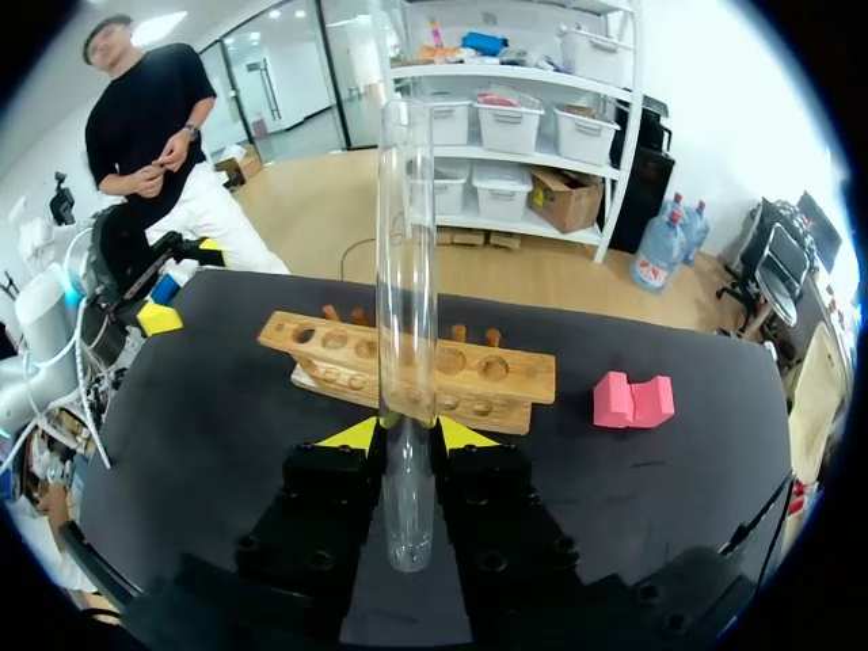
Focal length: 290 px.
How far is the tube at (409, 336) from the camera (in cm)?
10.7
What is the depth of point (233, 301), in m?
0.38
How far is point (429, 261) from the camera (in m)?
0.10
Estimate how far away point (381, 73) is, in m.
0.94
